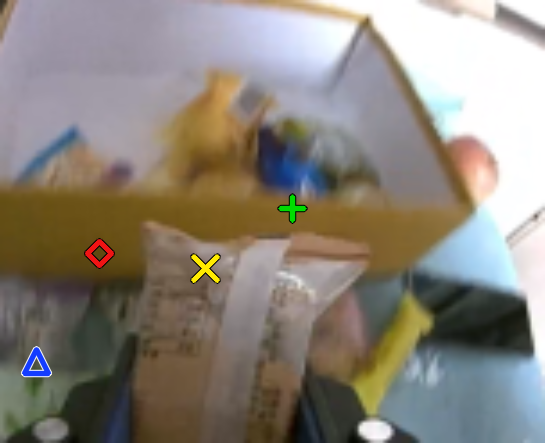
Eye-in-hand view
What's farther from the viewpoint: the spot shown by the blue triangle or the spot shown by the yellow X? the spot shown by the blue triangle
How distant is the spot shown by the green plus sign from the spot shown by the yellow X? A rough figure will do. 14 cm
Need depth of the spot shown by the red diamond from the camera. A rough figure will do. 25 cm
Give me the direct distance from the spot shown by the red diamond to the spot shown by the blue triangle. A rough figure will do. 8 cm
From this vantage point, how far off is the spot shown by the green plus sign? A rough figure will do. 25 cm
